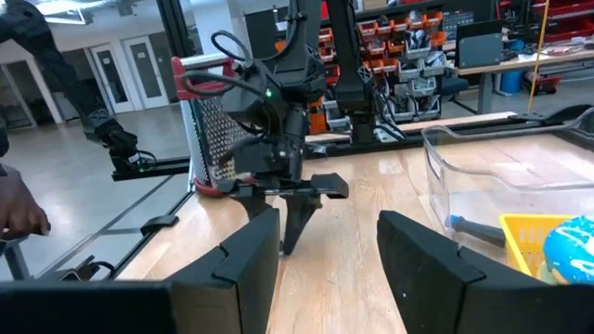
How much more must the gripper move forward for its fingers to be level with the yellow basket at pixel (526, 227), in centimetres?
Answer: About 14.6 cm.
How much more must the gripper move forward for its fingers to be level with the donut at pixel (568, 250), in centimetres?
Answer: About 9.6 cm.
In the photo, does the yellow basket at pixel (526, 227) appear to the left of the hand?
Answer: Nope.
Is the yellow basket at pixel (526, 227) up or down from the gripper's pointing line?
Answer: Down.
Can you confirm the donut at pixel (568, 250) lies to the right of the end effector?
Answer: Yep.
